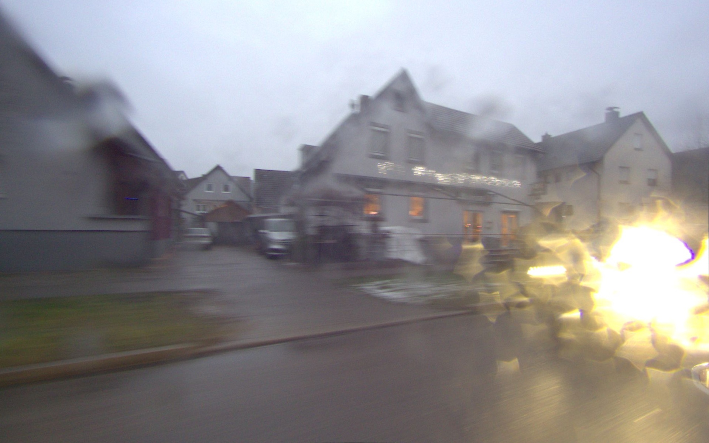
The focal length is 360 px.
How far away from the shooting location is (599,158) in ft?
94.8

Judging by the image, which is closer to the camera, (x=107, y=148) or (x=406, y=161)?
(x=107, y=148)

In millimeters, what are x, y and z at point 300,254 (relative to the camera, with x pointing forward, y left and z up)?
(14238, 2222, -1128)

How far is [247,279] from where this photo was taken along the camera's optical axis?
30.6 ft

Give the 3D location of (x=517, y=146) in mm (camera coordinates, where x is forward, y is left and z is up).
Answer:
(23172, -10227, 4735)

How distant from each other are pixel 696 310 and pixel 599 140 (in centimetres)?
2850

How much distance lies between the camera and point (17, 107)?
10.8 m

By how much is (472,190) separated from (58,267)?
18.6 m

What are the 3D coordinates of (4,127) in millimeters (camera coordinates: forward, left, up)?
(10616, 10283, 2702)

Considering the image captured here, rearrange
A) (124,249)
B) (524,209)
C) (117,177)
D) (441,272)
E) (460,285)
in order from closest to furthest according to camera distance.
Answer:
(460,285)
(441,272)
(124,249)
(117,177)
(524,209)

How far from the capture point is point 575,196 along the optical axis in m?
30.9

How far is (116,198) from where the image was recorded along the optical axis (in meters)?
16.2

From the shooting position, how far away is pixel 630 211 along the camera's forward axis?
24991 mm

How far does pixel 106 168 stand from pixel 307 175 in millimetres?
9511

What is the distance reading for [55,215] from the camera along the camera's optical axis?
1116 cm

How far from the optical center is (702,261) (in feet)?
19.2

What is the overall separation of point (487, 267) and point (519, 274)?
1.86 metres

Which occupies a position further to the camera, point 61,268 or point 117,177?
point 117,177

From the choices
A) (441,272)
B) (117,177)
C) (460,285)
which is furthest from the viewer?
(117,177)

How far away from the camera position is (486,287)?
8.23m

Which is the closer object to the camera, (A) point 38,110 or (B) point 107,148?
(A) point 38,110

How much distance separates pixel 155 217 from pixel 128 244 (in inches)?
148

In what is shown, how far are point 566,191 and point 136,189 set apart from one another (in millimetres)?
32135
